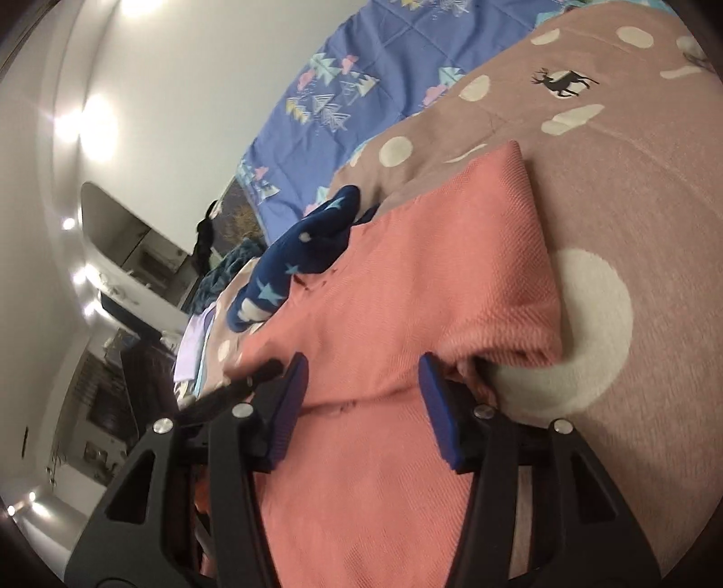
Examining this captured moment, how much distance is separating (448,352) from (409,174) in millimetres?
401

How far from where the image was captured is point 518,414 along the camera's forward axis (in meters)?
0.084

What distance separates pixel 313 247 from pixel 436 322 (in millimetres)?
256

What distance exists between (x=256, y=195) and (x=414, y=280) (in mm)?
1145

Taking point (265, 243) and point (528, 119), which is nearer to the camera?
point (528, 119)

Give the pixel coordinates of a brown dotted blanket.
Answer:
[633,181]

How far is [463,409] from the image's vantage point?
0.078 meters

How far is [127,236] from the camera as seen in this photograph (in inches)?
111.47

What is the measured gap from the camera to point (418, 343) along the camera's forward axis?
0.448 ft

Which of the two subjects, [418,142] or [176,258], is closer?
[418,142]

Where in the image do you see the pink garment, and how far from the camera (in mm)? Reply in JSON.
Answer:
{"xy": [429, 272], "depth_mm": 153}

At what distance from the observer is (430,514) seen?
0.279 ft

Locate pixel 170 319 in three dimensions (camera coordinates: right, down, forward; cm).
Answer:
(-233.6, 38.3, 278.5)

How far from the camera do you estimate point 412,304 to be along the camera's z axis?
0.500 ft

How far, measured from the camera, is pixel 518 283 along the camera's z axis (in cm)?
9.5

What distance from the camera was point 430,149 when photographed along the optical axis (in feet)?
1.406

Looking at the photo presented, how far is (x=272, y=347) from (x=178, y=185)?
1.640m

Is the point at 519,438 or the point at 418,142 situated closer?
the point at 519,438

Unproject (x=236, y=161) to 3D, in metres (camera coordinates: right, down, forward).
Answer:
(-0.645, -0.644, 1.216)
